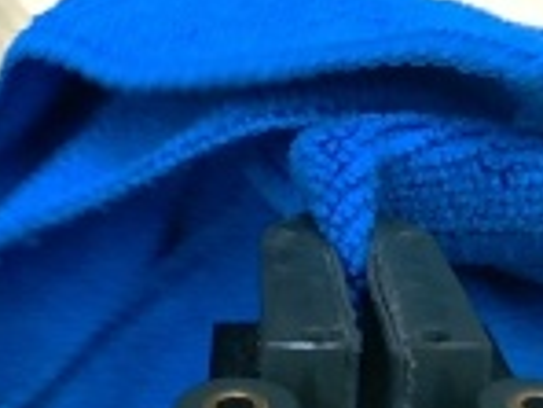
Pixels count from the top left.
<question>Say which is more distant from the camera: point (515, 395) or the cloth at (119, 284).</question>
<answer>cloth at (119, 284)</answer>
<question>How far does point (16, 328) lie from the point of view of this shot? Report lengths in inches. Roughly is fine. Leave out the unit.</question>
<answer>6</answer>
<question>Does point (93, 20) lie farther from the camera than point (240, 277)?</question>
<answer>No.</answer>
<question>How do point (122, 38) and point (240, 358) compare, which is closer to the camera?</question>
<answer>point (240, 358)</answer>
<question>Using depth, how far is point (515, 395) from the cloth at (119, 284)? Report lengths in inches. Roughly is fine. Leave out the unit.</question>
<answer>4</answer>
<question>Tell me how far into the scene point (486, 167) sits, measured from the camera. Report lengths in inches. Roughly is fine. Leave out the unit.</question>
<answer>4</answer>
